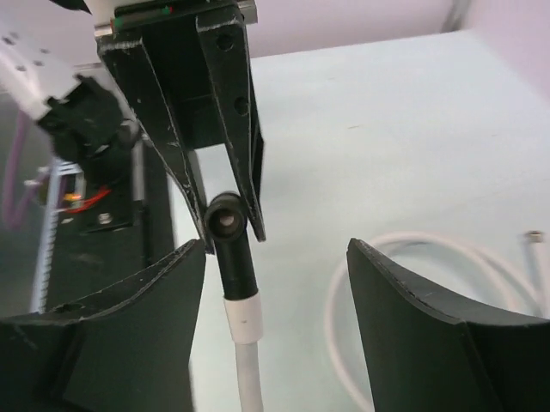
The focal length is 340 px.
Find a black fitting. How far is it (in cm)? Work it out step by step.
Position in the image: (226, 221)
Endpoints: (219, 195), (246, 298)
Span in pixels = √((246 − 219)² + (298 − 195)²) = 106 px
True span ≈ 6.2 cm
Distance = focal length × true span / span in pixels = 340 × 6.2 / 106 = 19.9 cm
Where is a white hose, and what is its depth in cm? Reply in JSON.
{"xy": [514, 291], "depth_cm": 40.7}
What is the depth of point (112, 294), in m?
0.086
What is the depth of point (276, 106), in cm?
60.2
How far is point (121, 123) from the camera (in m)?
0.427
